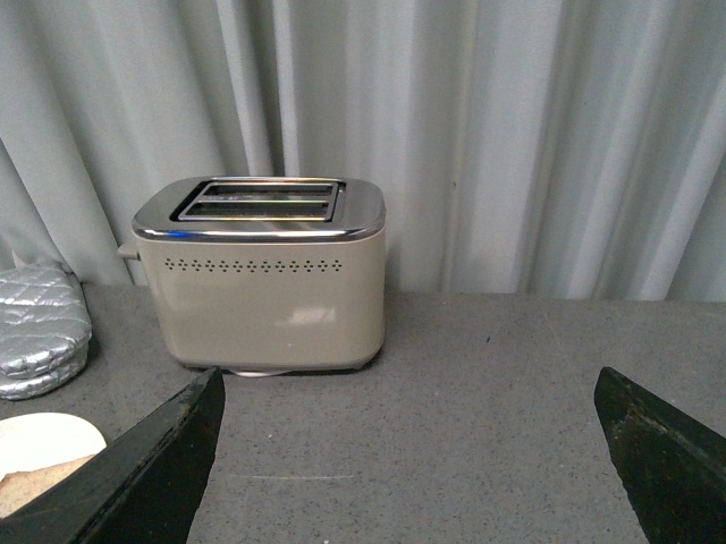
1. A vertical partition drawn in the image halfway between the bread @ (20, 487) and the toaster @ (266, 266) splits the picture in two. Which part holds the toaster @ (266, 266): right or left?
Right
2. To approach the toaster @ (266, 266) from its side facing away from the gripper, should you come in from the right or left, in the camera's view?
Left
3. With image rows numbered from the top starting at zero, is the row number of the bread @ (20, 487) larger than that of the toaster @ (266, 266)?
Yes
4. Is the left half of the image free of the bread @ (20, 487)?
No
